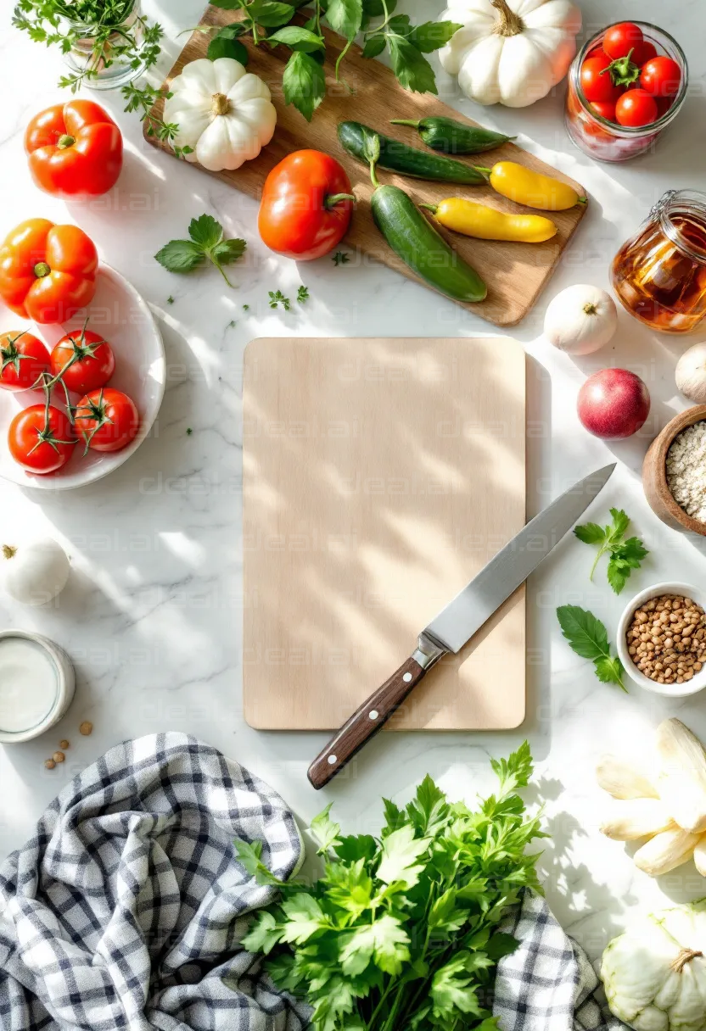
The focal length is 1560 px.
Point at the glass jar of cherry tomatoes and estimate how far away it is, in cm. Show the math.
Pixel: (624, 90)
Edges: (590, 156), (658, 28)
Span in pixels = √((658 − 590)² + (156 − 28)²) = 145 px
Real span ≈ 10.9 cm
Distance = focal length × real span / span in pixels = 1560 × 10.9 / 145 = 117.3 cm
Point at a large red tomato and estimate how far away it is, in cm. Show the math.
Pixel: (305, 205)
Edges: (291, 257), (320, 151)
Span in pixels = √((320 − 291)² + (257 − 151)²) = 110 px
Real span ≈ 8.3 cm
Distance = focal length × real span / span in pixels = 1560 × 8.3 / 110 = 117.7 cm
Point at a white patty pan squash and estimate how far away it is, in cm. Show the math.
Pixel: (220, 113)
Edges: (189, 64), (249, 160)
Span in pixels = √((249 − 189)² + (160 − 64)²) = 113 px
Real span ≈ 8.6 cm
Distance = focal length × real span / span in pixels = 1560 × 8.6 / 113 = 118.7 cm
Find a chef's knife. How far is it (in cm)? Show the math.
Pixel: (459, 621)
Edges: (310, 782), (614, 463)
Span in pixels = √((614 − 310)² + (782 − 463)²) = 441 px
Real span ≈ 33.6 cm
Distance = focal length × real span / span in pixels = 1560 × 33.6 / 441 = 118.9 cm
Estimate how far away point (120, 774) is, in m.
1.18
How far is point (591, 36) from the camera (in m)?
1.21
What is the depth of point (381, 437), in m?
1.21
